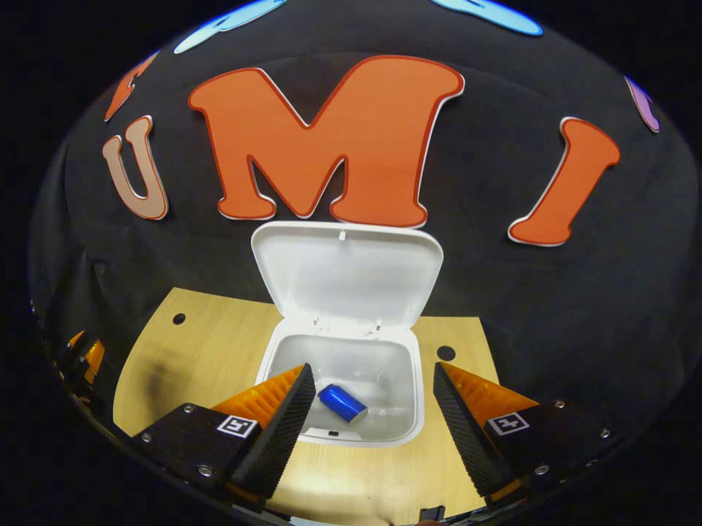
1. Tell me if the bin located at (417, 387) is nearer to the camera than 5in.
No.
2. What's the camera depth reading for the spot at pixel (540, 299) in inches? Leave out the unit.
18.2
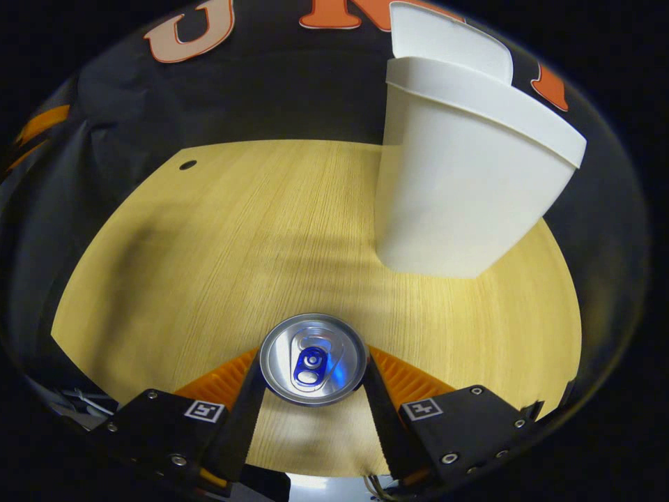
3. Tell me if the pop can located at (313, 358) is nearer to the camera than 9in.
Yes.
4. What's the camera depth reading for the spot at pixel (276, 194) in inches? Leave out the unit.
15.1
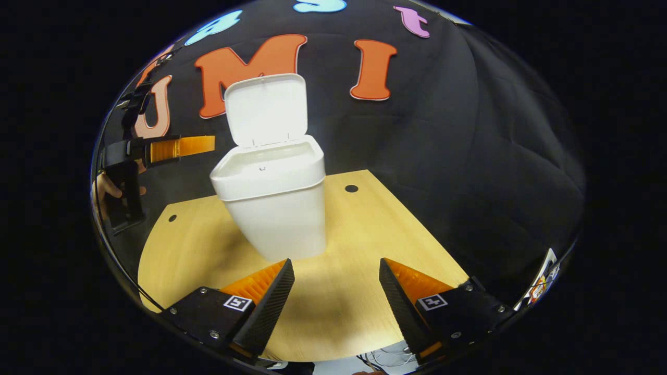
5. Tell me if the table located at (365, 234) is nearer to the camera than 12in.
No.
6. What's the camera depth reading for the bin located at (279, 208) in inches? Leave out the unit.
10.4
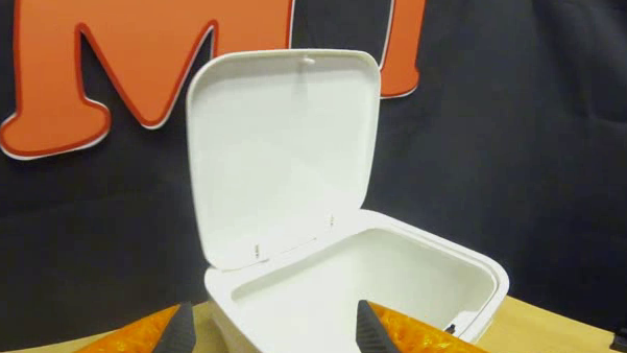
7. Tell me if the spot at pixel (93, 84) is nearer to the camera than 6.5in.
No.
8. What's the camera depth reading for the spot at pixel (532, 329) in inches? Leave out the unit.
17.4
